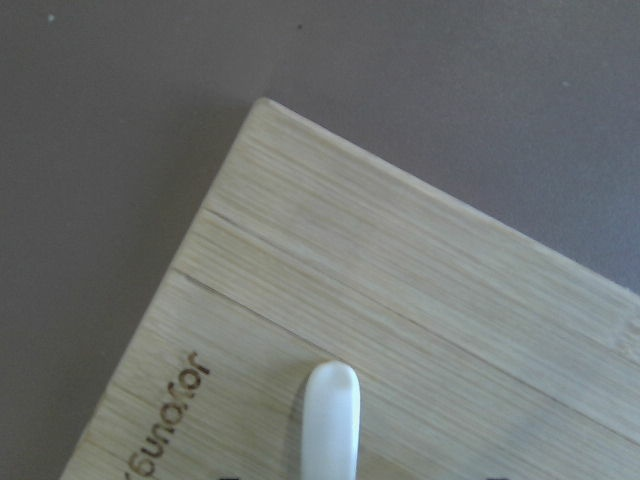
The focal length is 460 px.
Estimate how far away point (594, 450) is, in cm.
14.9
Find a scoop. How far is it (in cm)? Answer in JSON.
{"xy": [332, 394], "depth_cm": 14.2}
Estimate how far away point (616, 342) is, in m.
0.15
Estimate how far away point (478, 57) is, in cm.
15.9
